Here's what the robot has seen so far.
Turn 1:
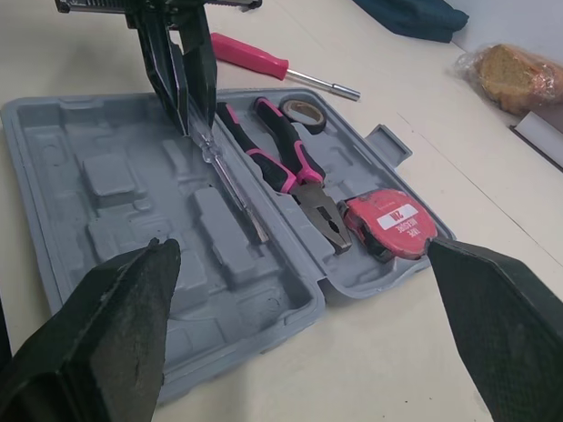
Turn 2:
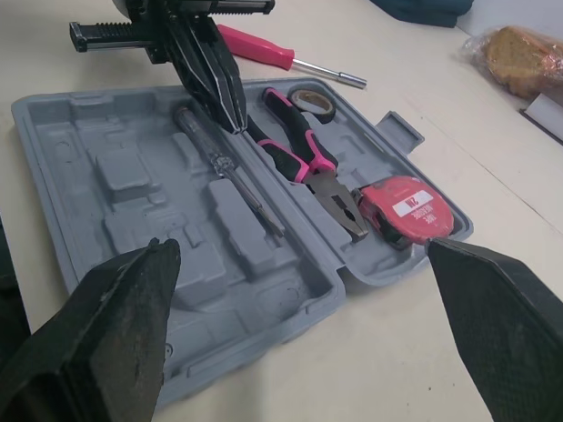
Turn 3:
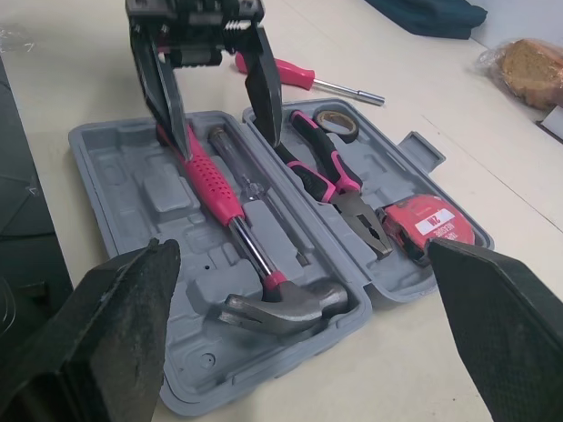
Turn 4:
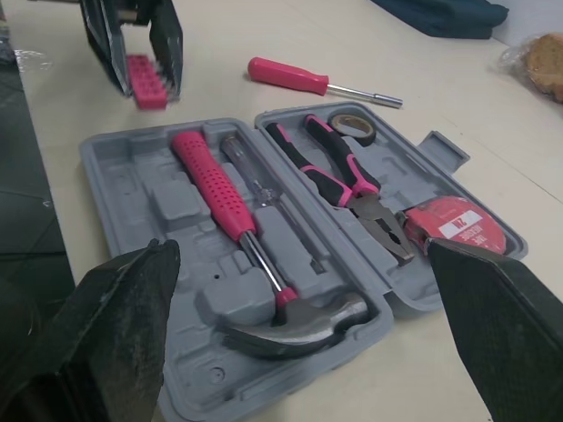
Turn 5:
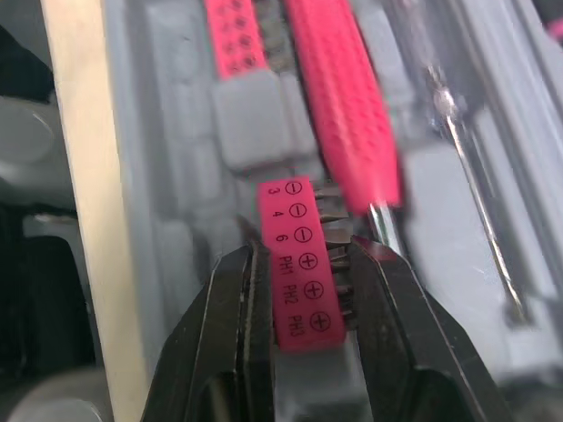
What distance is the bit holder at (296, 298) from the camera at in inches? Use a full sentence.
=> The bit holder at (296, 298) has a depth from the camera of 3.5 in.
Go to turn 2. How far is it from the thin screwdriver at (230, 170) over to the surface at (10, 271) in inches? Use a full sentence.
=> From the thin screwdriver at (230, 170) to the surface at (10, 271) it is 5.0 in.
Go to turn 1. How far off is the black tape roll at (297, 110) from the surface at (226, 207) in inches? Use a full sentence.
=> The segment joining the surface at (226, 207) and the black tape roll at (297, 110) has a length of 5.9 in.
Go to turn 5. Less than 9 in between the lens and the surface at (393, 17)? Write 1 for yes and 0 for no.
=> 1
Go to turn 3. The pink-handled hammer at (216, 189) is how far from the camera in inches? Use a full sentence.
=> The pink-handled hammer at (216, 189) has a depth from the camera of 9.1 in.
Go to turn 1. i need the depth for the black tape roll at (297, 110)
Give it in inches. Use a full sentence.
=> From the lens, the black tape roll at (297, 110) is about 12.9 in away.
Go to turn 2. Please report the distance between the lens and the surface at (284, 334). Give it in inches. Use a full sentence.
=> The depth at the surface at (284, 334) is 6.2 in.
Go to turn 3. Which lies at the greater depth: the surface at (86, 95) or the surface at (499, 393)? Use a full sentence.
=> Comparing the surface at (499, 393) and the surface at (86, 95), the more distant object is the surface at (86, 95).
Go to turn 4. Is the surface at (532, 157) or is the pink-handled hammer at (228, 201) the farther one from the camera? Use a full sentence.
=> Of the surface at (532, 157) and the pink-handled hammer at (228, 201), the one with the larger depth is the surface at (532, 157).
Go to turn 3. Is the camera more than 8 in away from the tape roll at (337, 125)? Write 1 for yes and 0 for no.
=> 1
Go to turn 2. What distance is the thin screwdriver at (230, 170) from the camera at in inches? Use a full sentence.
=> The thin screwdriver at (230, 170) is at a depth of 9.1 in.
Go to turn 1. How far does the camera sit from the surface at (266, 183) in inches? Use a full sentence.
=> The distance between the lens and the surface at (266, 183) is 9.5 in.
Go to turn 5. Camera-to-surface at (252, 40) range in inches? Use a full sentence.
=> The estimated depth of the surface at (252, 40) from the camera is 4.6 in.
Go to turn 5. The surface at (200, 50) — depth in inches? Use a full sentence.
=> Looking through the camera, the surface at (200, 50) is about 4.9 in away.
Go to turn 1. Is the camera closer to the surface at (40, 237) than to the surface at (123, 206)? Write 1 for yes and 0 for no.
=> 1
